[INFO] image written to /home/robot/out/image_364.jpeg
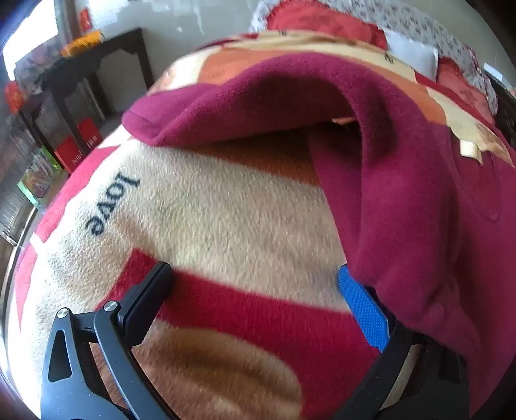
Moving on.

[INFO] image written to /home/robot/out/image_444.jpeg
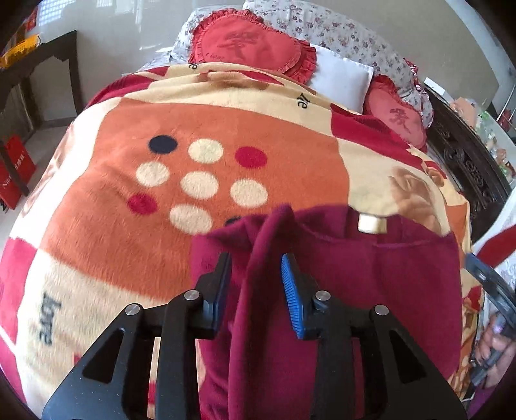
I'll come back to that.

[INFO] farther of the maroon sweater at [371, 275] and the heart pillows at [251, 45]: The heart pillows.
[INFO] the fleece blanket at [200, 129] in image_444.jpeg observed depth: 21.7 centimetres.
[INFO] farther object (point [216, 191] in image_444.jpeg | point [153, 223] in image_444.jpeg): Point [216, 191] in image_444.jpeg.
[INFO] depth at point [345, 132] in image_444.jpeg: 29.0 centimetres.
